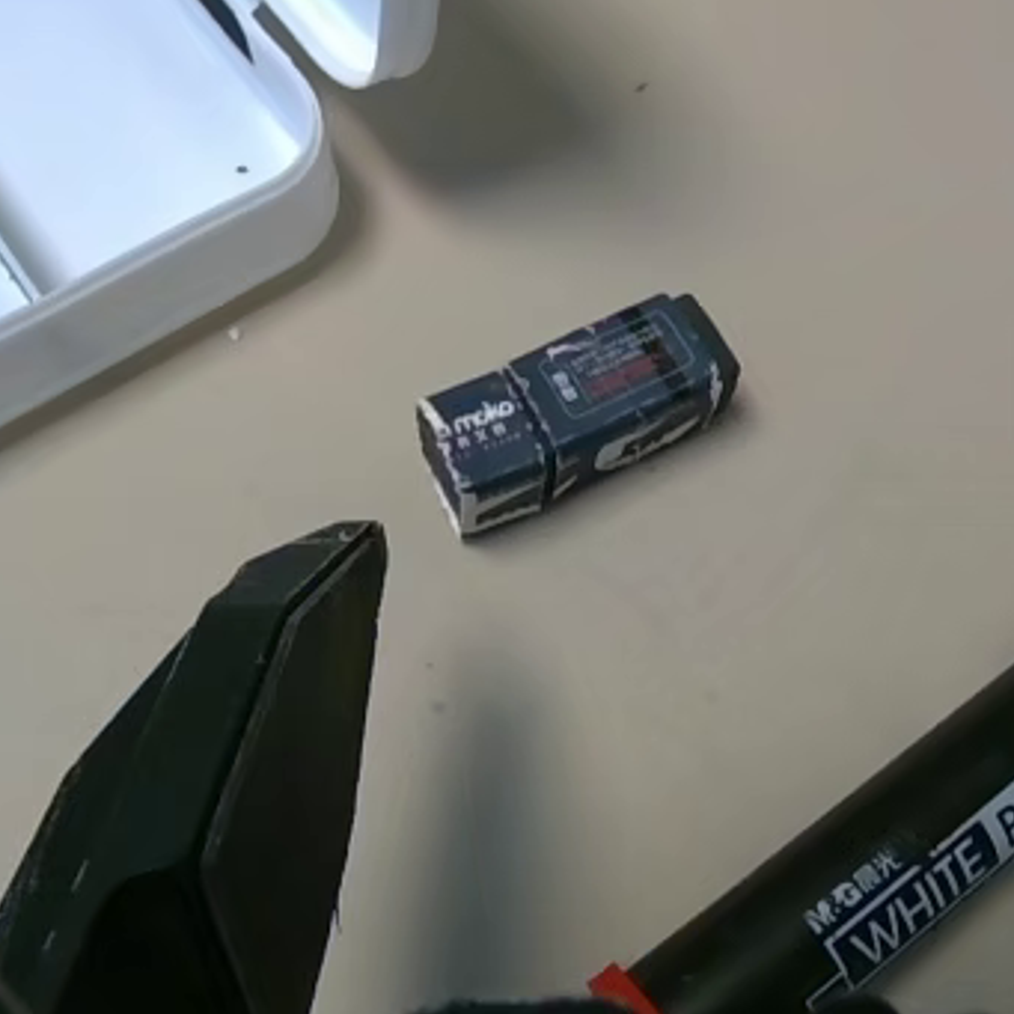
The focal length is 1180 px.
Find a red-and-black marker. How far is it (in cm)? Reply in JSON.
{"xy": [964, 801], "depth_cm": 14.2}
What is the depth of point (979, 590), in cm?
16.4
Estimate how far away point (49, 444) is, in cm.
15.8
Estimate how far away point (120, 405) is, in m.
0.163
